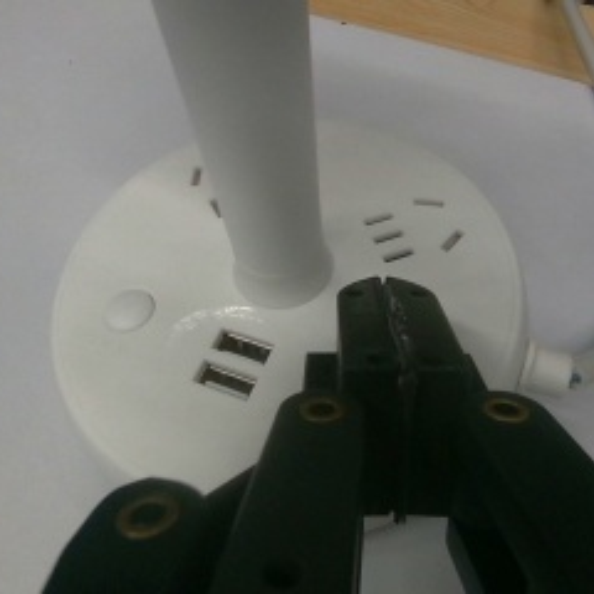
Q: Ignore everything else; how wide is the round button at (127, 308), in mm? No need to be exact.
A: 12
Q: i need the depth for the round button at (127, 308)
Measure in mm. No need to be exact.
A: 130
